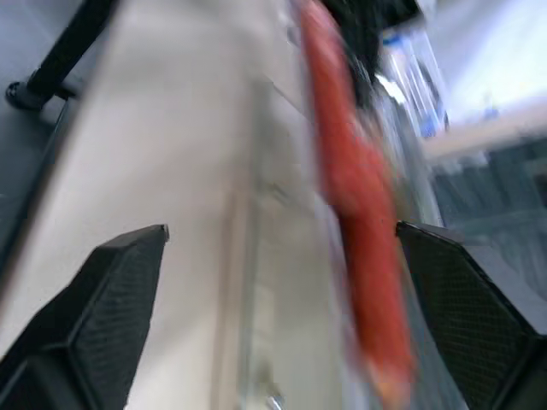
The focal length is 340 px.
Between the surface at (120, 77) and the surface at (91, 301), the nearer to the camera turns out to be the surface at (91, 301).
In camera coordinates, the surface at (233, 360) has a depth of 17.1 cm.
The estimated depth of the surface at (120, 266) from the camera is 7.1 cm.
The surface at (120, 77) and the surface at (120, 266) sit about 14.6 cm from each other.
The camera's distance to the surface at (251, 61) comes out to 28.5 cm.
The straight-line distance between the surface at (91, 301) and the surface at (79, 230) is 9.3 cm.
The surface at (79, 230) sits 14.1 cm from the camera.
As the crow flies, the surface at (232, 336) to the surface at (251, 61) is 22.0 cm.
